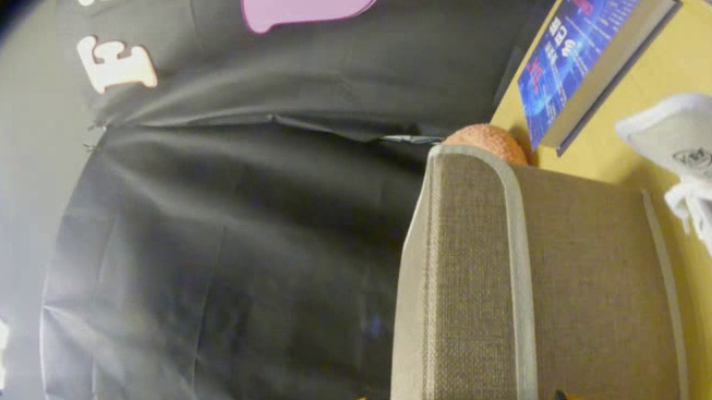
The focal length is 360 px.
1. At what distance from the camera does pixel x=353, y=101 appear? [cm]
From the lens, pixel x=353, y=101 is about 88.1 centimetres away.
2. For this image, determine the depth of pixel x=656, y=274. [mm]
Pixel x=656, y=274 lies at roughly 175 millimetres from the camera.
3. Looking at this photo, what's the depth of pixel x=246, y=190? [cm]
The depth of pixel x=246, y=190 is 89.7 centimetres.
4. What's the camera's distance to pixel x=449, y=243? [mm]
The distance between the lens and pixel x=449, y=243 is 172 millimetres.
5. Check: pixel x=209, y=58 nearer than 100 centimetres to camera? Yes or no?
Yes.
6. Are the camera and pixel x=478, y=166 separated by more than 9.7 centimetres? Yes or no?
Yes.
